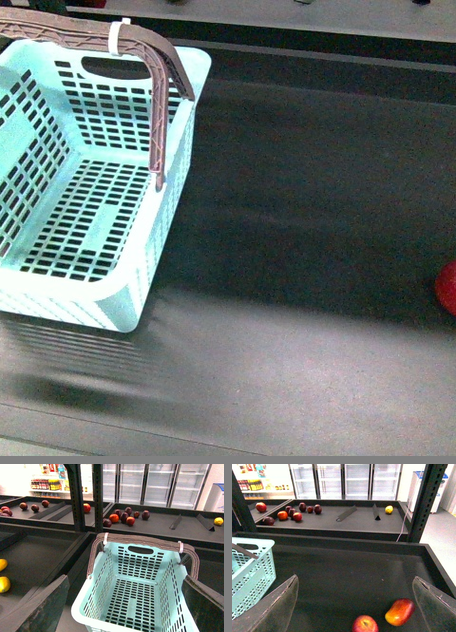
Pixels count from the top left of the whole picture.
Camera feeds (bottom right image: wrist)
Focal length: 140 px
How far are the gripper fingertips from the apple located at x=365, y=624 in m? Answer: 0.367
